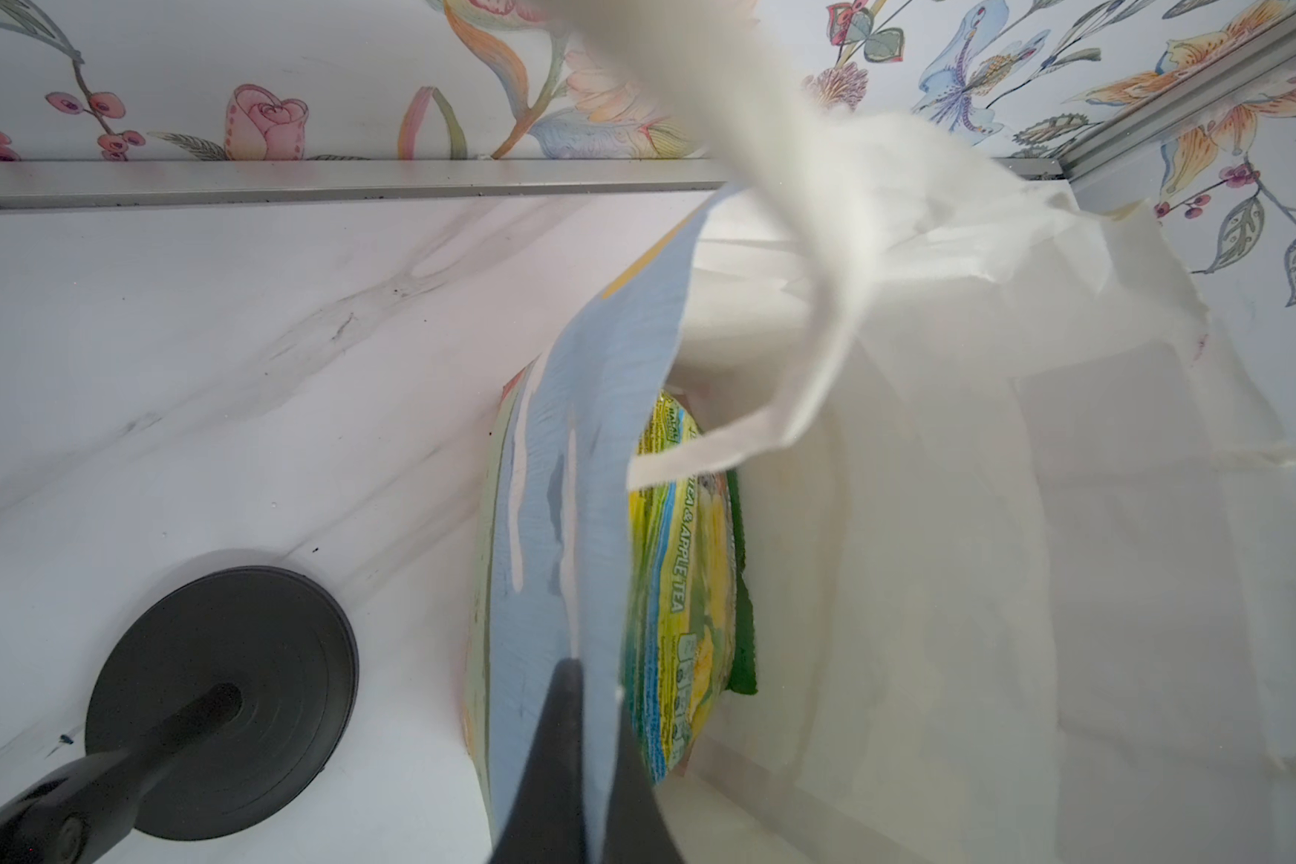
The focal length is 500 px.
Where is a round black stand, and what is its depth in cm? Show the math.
Pixel: (252, 627)
Edges: (162, 599), (291, 800)
Apparent size = sqrt((291 - 162)**2 + (800 - 599)**2) = 239 px
Actual size ~ 11.4 cm
Distance = focal length * actual size / apparent size = 500 * 11.4 / 239 = 23.8 cm
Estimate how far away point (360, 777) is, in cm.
26.6
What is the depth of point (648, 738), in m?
0.170
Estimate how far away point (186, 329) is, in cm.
28.8
